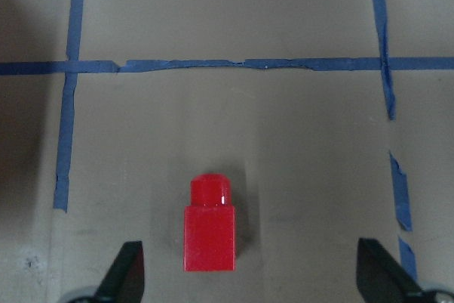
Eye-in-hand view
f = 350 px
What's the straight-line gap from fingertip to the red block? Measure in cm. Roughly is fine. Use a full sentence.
Measured at the fingertips, my distance to the red block is 5 cm.
